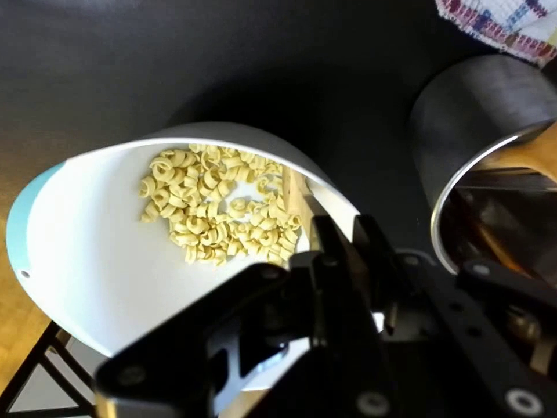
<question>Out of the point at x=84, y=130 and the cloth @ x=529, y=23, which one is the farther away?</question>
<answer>The point at x=84, y=130.</answer>
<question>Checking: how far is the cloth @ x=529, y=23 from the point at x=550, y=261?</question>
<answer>~20.4 centimetres.</answer>
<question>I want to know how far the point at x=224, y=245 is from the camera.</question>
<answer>~51.2 centimetres.</answer>
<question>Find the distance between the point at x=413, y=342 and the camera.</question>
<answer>~9.8 centimetres.</answer>
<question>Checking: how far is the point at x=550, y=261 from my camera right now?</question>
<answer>~32.3 centimetres.</answer>
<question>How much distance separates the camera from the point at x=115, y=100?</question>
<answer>~43.9 centimetres.</answer>
